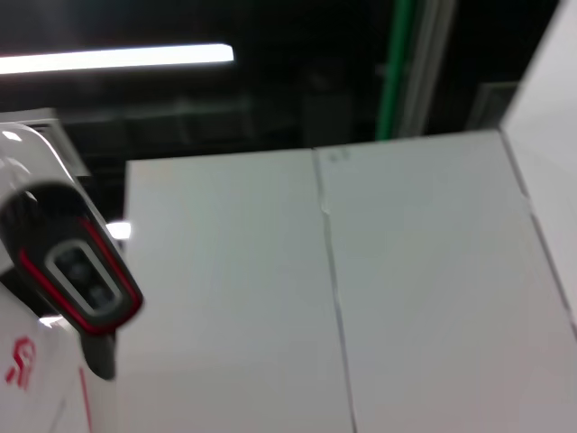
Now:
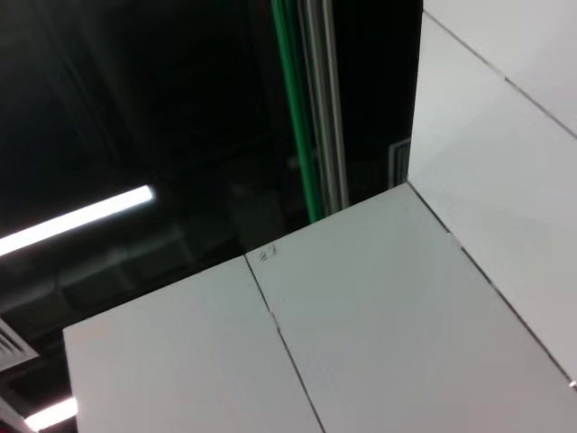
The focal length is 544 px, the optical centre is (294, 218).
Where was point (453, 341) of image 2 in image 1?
[489, 298]
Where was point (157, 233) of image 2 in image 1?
[226, 98]
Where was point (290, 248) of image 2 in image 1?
[361, 158]
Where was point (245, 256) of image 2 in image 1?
[314, 151]
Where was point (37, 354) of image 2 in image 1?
[86, 174]
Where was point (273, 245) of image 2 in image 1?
[346, 151]
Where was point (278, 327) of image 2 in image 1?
[326, 228]
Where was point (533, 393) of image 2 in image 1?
[546, 371]
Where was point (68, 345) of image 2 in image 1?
[133, 177]
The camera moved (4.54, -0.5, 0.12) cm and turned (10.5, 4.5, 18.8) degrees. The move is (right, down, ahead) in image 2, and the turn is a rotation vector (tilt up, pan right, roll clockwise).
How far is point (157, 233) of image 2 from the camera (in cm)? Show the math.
In image 1: (226, 98)
Lens distortion: small
Without the rotation = (226, 98) rotated by (-10.5, -4.5, -18.8) degrees = (166, 232)
Disparity in x = 166 - 157 = 9 px, too small to triangulate
Depth ≈ 268.8 cm
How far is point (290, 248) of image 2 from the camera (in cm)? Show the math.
In image 1: (361, 158)
Lens distortion: small
Without the rotation = (361, 158) rotated by (-10.5, -4.5, -18.8) degrees = (312, 245)
Disparity in x = 312 - 290 = 22 px
Pixels from centre = 312 - 294 = 18 px
Depth = (focal length × move right - pixels from centre × move ahead) / disparity = (544 × 4.54 - 18 × 0.12) / 22 = (2469.76 - 2.16) / 22 = 2467.6 / 22 = 112.2 cm
